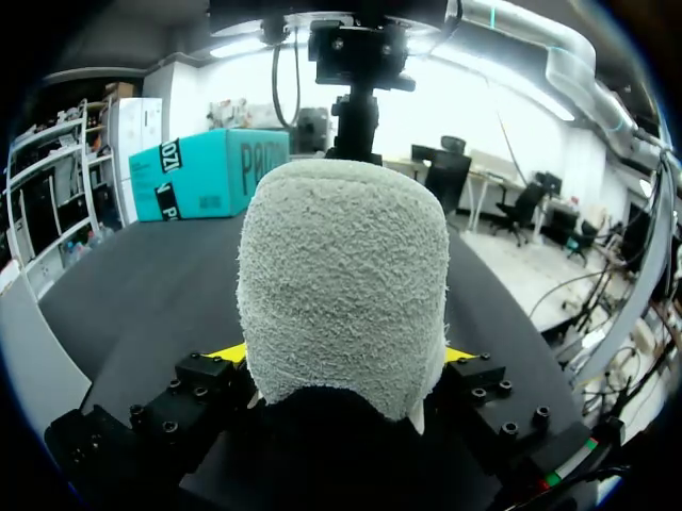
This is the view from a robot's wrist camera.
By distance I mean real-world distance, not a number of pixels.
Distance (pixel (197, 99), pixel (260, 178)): 365.6cm
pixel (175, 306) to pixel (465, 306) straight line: 26.4cm
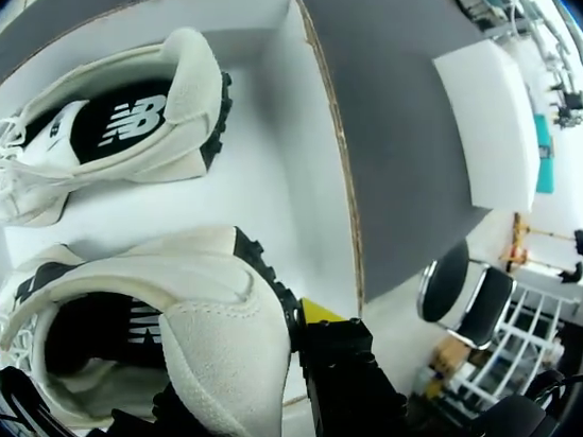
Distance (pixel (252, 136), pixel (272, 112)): 3.0cm
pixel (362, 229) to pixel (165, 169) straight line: 21.2cm
